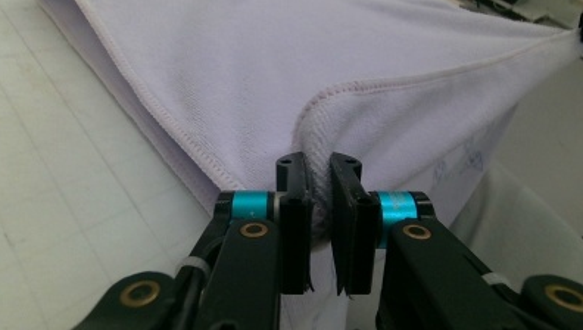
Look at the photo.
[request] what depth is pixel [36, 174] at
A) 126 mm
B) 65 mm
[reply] A) 126 mm
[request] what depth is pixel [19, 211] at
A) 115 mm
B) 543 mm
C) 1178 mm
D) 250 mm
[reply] A) 115 mm
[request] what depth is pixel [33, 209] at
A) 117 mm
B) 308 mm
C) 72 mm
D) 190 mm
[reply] A) 117 mm
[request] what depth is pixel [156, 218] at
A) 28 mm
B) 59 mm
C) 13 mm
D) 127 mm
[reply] D) 127 mm
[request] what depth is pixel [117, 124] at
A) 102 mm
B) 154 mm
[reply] B) 154 mm
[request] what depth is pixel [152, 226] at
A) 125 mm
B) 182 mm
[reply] A) 125 mm
